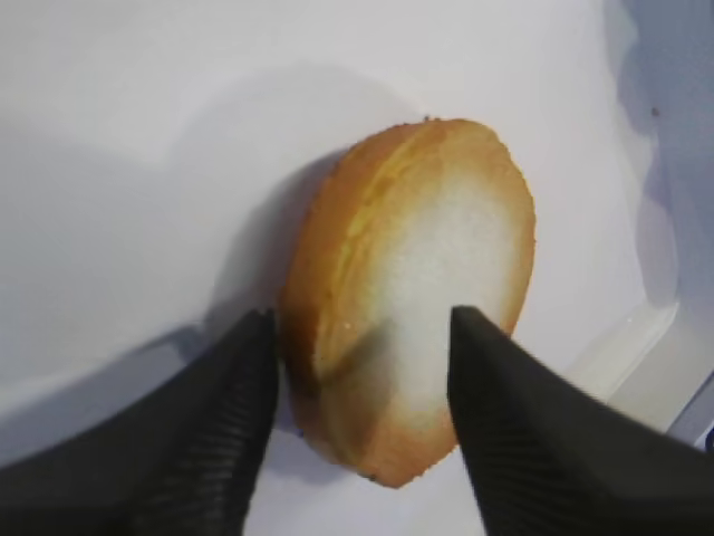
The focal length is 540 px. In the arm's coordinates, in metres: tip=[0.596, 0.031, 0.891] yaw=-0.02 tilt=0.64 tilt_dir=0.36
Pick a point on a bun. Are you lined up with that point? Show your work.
Bun: pixel (413, 280)
Going straight down, the gripper lands at: (362, 368)
Offset right in the picture: about 0.013 m
Offset up in the picture: about 0.018 m
Picture right, in the arm's axes = (cos(yaw), sin(yaw)) = (cos(-0.02), sin(-0.02)) = (1.000, -0.020)
Picture up, in the arm's axes = (-sin(yaw), cos(yaw)) = (0.020, 1.000)
Move = offset right * picture right + offset up * picture up = 0.013 * (1.000, -0.020) + 0.018 * (0.020, 1.000) = (0.013, 0.018) m
Goal = tip + move = (0.596, 0.031) + (0.013, 0.018) = (0.609, 0.049) m
Distance to move = sqrt(0.013^2 + 0.018^2) = 0.022 m
Lined up (within 0.02 m)? 0.022 >= 0.02, so no
